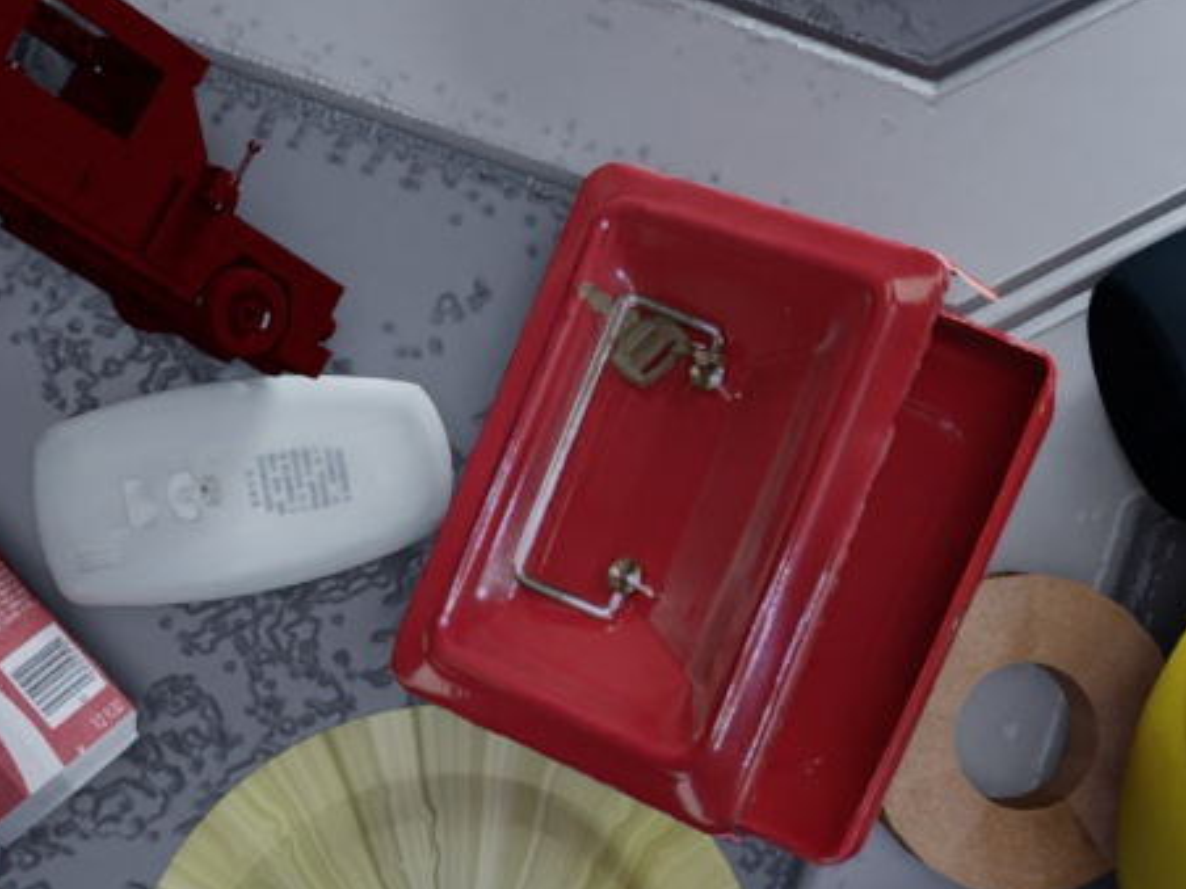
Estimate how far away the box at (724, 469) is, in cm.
65.4
